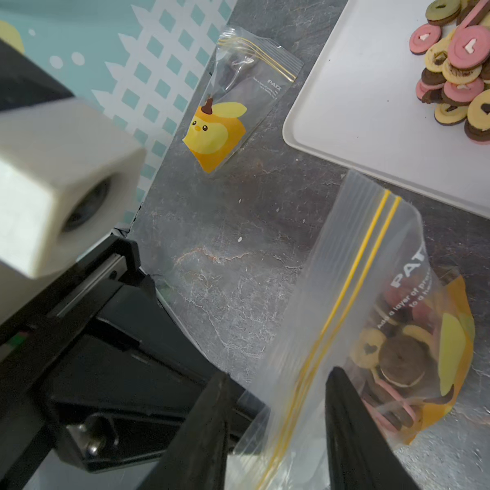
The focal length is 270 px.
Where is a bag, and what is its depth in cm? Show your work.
Pixel: (255, 72)
Endpoints: (192, 152), (270, 39)
Size in the image = √((270 - 192)² + (152 - 39)²) = 137 px
True size ≈ 22.0 cm
Depth = focal length · true size / size in the image = 270 · 22.0 / 137 = 43.4 cm
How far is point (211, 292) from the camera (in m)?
0.407
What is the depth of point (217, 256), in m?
0.420
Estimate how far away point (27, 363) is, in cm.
8.7
